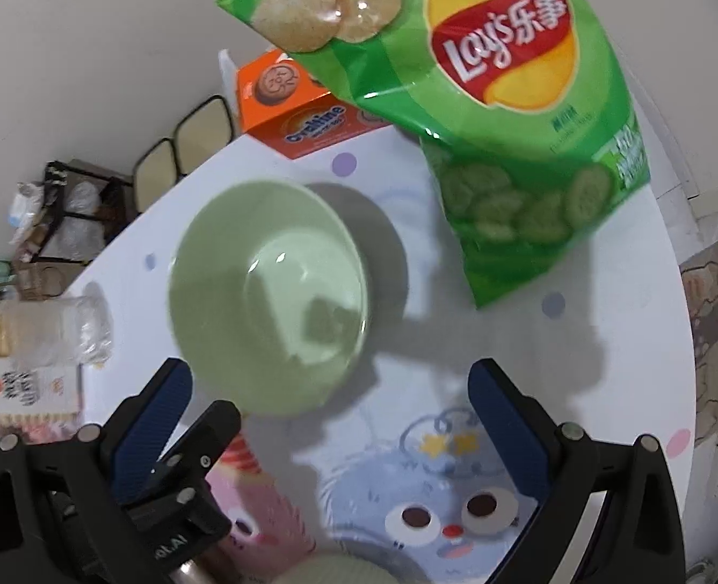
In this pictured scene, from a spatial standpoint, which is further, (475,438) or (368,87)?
(475,438)

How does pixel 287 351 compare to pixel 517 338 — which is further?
pixel 287 351

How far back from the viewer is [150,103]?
64.0 centimetres

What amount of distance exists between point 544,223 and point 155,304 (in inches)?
11.18

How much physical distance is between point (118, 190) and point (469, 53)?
43.98 inches

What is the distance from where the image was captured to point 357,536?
20.0cm

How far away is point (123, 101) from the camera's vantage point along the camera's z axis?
1.899 feet

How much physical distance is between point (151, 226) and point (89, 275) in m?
0.134

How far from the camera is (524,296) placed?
0.543ft

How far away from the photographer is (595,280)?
0.152 meters

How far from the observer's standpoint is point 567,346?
0.158m

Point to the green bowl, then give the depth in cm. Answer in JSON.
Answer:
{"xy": [269, 296], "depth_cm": 21.0}

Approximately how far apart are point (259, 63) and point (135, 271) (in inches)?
8.56

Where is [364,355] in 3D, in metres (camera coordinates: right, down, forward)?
(0.004, 0.038, 0.194)

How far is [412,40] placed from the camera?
3.09 inches

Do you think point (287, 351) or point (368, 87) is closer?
point (368, 87)

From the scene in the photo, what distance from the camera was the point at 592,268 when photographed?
0.499 feet

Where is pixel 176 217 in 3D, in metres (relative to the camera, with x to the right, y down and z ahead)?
(-0.148, -0.059, 0.235)
